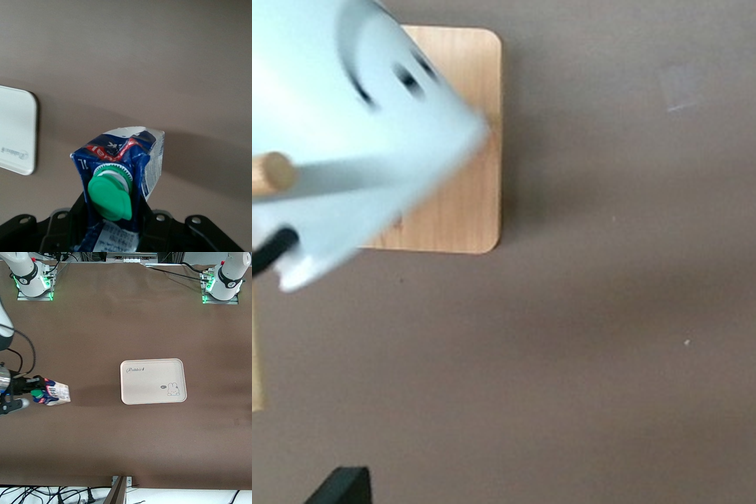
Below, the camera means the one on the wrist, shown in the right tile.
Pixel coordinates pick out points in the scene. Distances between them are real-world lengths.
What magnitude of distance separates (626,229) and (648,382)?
12.2 centimetres

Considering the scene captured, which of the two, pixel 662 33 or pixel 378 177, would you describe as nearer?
pixel 378 177

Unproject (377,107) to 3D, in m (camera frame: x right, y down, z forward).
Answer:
(-0.039, -0.045, 0.219)

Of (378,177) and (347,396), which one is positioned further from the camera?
(347,396)

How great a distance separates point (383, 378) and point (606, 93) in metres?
0.28

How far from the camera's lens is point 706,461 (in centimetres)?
52.3

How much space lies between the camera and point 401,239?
1.693 feet

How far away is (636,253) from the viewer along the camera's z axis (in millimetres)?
495

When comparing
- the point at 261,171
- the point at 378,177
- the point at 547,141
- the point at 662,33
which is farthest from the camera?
the point at 547,141

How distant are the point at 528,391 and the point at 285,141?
0.36 metres

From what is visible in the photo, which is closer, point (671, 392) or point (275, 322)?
point (671, 392)

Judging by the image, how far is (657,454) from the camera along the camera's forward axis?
52.9cm

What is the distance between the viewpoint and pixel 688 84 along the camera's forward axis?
1.509 feet

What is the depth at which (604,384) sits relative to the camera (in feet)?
1.72

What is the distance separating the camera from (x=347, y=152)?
215 mm

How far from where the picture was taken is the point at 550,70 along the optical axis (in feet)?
1.56

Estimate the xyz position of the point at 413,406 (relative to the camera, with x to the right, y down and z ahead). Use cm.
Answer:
(-6.8, 12.1, 55.4)

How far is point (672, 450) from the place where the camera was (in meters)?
0.53

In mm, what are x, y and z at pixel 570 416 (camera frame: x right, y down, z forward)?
(53, 128, 534)

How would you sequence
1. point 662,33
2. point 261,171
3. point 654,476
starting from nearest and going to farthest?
1. point 261,171
2. point 662,33
3. point 654,476

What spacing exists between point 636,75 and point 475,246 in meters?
0.17

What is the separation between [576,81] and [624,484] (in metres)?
0.32

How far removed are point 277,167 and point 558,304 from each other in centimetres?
36.0
